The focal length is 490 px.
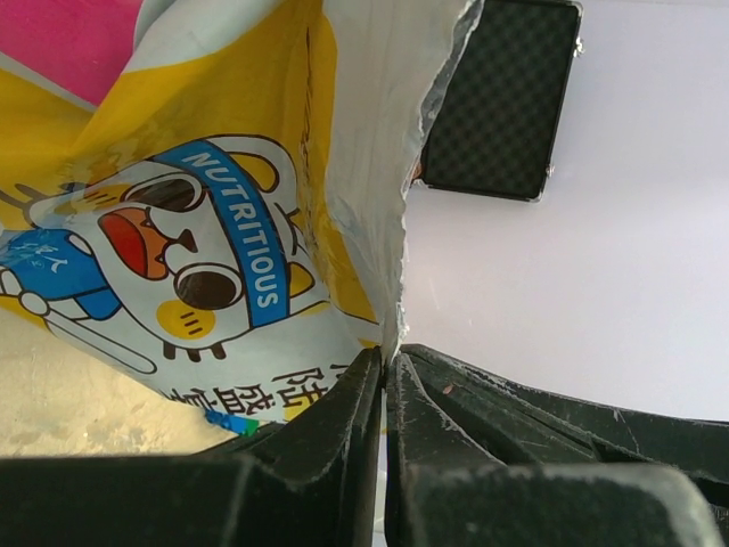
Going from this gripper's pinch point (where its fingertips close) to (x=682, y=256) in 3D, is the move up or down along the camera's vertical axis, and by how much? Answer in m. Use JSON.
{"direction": "up", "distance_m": 0.052}

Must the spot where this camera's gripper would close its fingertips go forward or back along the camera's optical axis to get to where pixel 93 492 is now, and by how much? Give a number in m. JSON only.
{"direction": "back", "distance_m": 0.115}

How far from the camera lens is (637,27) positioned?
0.755 metres

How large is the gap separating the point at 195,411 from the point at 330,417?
446 millimetres

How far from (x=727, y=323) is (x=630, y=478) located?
87.1 centimetres

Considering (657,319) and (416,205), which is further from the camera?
(416,205)

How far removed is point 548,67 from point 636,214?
272mm

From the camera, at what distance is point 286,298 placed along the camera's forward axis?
8.34 inches

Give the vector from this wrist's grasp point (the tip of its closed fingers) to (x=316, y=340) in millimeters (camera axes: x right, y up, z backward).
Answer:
(-28, -5, -78)

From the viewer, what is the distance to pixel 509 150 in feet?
2.523

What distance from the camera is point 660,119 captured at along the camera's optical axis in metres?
0.742

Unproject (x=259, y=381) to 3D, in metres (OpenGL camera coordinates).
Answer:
(-0.050, -0.052, -0.241)

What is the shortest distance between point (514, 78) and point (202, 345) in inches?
26.59

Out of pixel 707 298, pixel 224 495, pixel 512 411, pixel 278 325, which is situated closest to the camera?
pixel 224 495

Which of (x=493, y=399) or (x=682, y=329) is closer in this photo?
(x=493, y=399)

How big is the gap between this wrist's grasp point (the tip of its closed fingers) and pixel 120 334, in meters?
0.141

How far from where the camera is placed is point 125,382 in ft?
1.337

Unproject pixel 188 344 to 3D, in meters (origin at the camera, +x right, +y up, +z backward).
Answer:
(-0.079, -0.032, -0.230)

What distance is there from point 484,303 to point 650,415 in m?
0.694

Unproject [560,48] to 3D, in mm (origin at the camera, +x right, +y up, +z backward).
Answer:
(293, 335, -703)

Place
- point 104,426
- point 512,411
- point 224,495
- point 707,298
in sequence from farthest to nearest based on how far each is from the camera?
point 707,298 → point 104,426 → point 512,411 → point 224,495

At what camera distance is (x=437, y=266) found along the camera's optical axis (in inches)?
33.96

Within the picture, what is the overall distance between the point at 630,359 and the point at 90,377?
0.738 m

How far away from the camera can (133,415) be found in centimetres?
42.5

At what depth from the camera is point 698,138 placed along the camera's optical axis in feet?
2.369

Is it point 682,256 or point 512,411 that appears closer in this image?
point 512,411

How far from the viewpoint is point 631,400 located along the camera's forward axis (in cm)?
75.3
